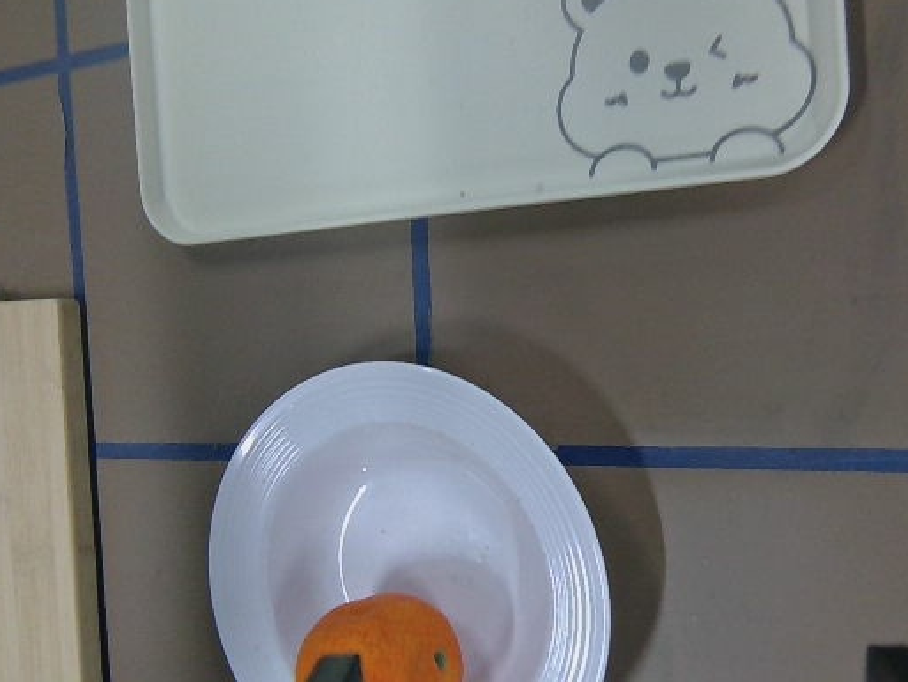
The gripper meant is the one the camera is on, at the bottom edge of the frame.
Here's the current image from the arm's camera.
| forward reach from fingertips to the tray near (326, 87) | 0.293m. |
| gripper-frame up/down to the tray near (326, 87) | 0.176m up. |
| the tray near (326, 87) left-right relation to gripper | Left. |
